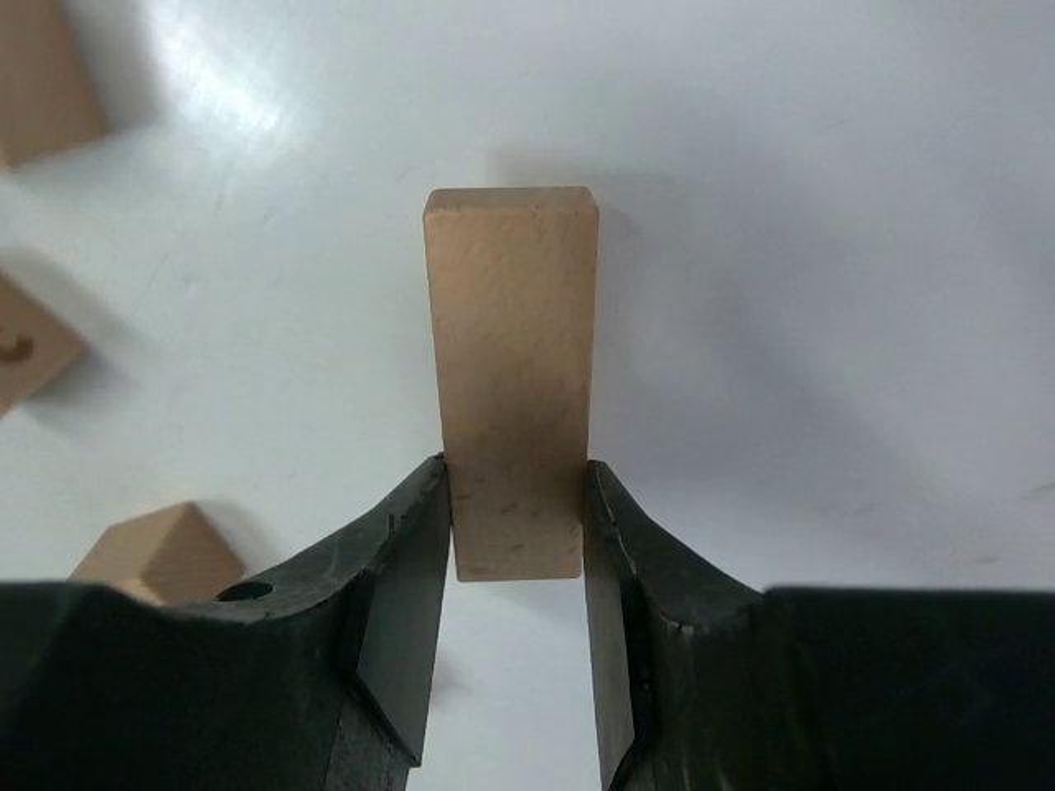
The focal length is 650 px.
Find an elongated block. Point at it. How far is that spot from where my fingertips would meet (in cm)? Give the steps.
Where the fingertips would meet: at (517, 472), depth ≈ 14.9 cm
Elongated block: at (511, 254), depth ≈ 11.4 cm
Forward = object depth - fingertip depth = 11.4 - 14.9 = -3.5 cm
Right of the fingertips ≈ 0.0 cm
Down from the fingertips ≈ -4.3 cm
Straight-line distance = √(forward² + right² + down²) = √((-3.5)² + 0.0² + (-4.3)²) = 5.5 cm
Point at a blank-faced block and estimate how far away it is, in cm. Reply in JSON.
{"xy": [167, 556], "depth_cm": 17.7}
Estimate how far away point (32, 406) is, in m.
0.169
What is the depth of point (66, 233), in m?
0.145
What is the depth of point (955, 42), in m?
0.131
